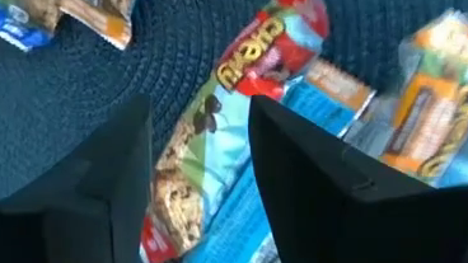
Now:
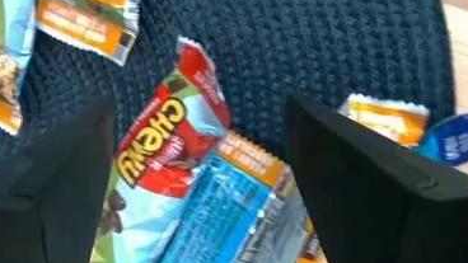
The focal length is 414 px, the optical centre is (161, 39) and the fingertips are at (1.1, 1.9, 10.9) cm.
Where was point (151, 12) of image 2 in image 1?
out of view
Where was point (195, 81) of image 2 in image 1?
[293, 7]
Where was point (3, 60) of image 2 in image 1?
out of view
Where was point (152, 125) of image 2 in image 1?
[253, 38]
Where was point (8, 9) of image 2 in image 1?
out of view
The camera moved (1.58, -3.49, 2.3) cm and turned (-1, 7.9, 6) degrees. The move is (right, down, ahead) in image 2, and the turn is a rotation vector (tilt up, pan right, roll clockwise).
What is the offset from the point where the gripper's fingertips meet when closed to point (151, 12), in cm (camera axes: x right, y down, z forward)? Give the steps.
In image 1: out of view, so can't triangulate
Estimated depth ≈ 16.4 cm
Right of the camera = (x − centre x) × depth ÷ focal length = (151 − 161) × 16.4 ÷ 414 = -0.4 cm
Down from the camera = (y − centre y) × depth ÷ focal length = (12 − 39) × 16.4 ÷ 414 = -1.1 cm
Offset = (right, down, depth) − fingertips = (-0.4, -1.1, 16.4) − (1.1, 1.9, 10.9) = (-1.5, -3.0, 5.5) cm
Between the fingers? no
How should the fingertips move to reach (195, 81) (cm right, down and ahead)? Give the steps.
In image 1: (293, 7)
Lens distortion: small
Without the rotation = (293, 7) rotated by (1, -7.9, -6) degrees = (228, -9)
Disparity in y = -9 − 81 = -90 px
Pixels from centre = -9 − 39 = -48 px
Depth = (focal length × move down − pixels from centre × move ahead) ÷ disparity = (414 × (-3.49) − (-48) × 2.3) ÷ (-90) = (-1444.86 − (-110.4)) ÷ (-90) = -1334.46 ÷ (-90) = 14.8 cm
Right of the camera = (x − centre x) × depth ÷ focal length = (195 − 161) × 14.8 ÷ 414 = 1.2 cm
Down from the camera = (y − centre y) × depth ÷ focal length = (81 − 39) × 14.8 ÷ 414 = 1.5 cm
Offset = (right, down, depth) − fingertips = (1.2, 1.5, 14.8) − (1.1, 1.9, 10.9) = (0.1, -0.4, 3.9) cm
Between the fingers? no
